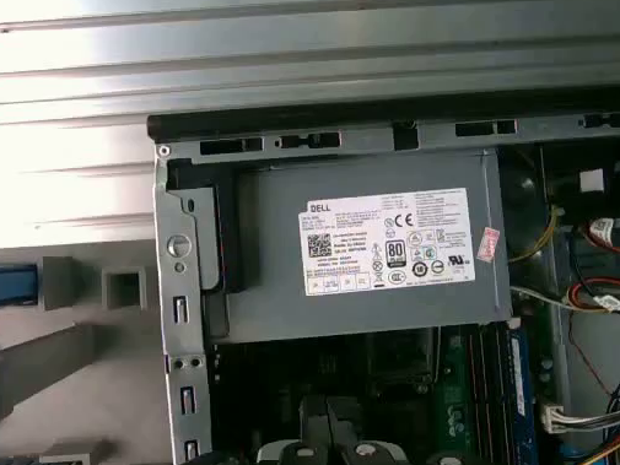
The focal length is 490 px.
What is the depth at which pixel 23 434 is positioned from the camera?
35.4 cm

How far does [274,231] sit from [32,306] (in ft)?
0.68

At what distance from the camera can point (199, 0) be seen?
382 millimetres

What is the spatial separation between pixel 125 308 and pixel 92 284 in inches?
1.23

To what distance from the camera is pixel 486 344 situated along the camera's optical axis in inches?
14.08

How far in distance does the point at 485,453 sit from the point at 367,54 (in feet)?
1.03

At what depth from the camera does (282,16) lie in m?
0.39

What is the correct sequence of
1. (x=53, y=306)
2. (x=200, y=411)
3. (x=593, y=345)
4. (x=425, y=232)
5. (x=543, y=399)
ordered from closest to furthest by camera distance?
(x=200, y=411)
(x=425, y=232)
(x=53, y=306)
(x=543, y=399)
(x=593, y=345)

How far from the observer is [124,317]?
1.192 ft

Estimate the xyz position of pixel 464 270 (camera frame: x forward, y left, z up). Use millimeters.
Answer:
(223, -70, -17)

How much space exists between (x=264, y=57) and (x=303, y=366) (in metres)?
0.24

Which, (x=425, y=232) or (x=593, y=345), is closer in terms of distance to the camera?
(x=425, y=232)

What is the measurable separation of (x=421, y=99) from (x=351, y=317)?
10.1 cm

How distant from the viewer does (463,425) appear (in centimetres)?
35.9

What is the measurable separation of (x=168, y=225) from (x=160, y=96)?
21.0 centimetres

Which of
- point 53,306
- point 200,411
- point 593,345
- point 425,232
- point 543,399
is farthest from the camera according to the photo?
point 593,345

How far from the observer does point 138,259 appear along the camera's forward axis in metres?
0.37

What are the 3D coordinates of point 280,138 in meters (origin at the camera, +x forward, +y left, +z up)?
(0.211, 0.013, 0.041)

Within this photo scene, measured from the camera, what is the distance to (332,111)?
21.1 centimetres

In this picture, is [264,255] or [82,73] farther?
[82,73]

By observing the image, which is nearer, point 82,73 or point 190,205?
point 190,205

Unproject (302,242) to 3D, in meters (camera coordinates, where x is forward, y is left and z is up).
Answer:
(0.219, 0.003, -0.004)

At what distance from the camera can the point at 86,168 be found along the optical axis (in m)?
0.37
